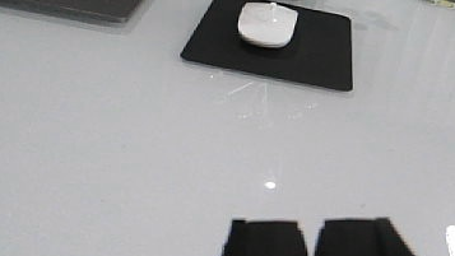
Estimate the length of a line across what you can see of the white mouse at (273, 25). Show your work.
Actual size ~ 5.6 cm
Endpoints: (240, 17), (293, 31)
Size in pixels = sqrt((293 - 240)**2 + (31 - 17)**2) = 55 px
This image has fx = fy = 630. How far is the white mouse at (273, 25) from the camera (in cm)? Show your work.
Depth = focal length * actual size / size in pixels = 630 * 5.6 / 55 = 64.1 cm
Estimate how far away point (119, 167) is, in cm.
41.8
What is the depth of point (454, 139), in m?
0.543
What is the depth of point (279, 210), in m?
0.410
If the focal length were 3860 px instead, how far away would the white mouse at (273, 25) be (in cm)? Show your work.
Depth = focal length * actual size / size in pixels = 3860 * 5.6 / 55 = 393.0 cm
